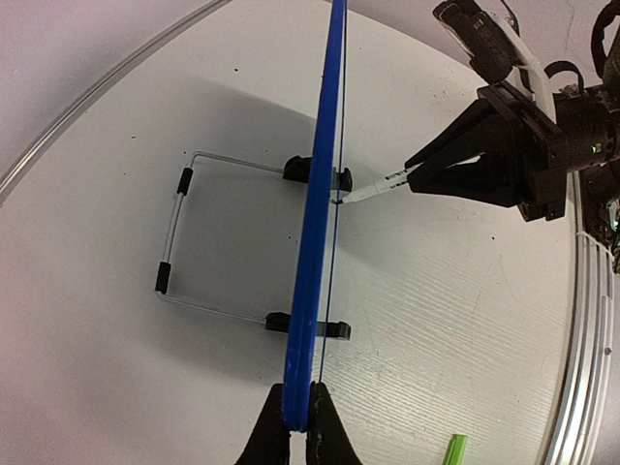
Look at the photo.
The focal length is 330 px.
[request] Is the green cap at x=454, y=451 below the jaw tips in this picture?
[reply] yes
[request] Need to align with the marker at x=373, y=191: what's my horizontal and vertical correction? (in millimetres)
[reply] 53 to the right; 7 up
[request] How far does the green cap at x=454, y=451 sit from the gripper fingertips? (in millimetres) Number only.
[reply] 267
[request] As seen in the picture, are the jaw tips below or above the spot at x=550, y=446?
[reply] above
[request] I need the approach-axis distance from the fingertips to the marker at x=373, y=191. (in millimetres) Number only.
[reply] 168
